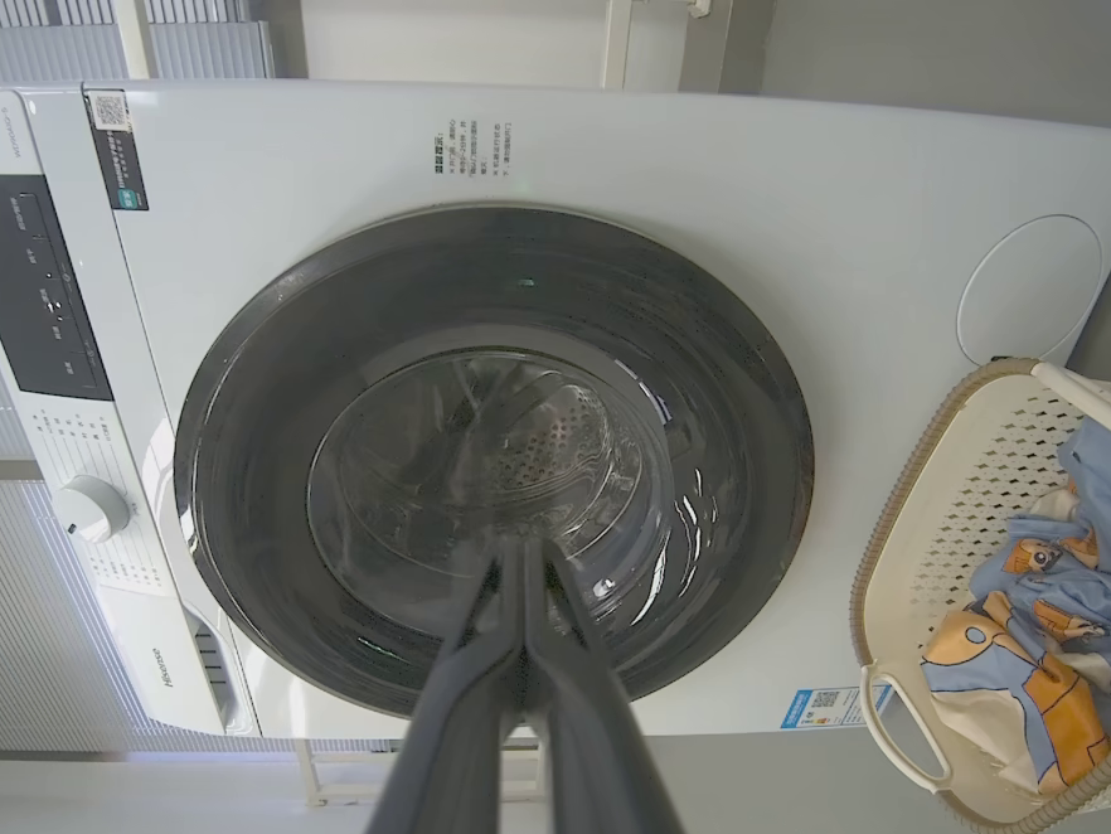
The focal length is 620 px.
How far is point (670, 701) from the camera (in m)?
0.63
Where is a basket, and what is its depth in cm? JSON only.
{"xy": [984, 468], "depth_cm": 45.0}
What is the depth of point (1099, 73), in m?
0.44
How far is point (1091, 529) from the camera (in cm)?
40.3
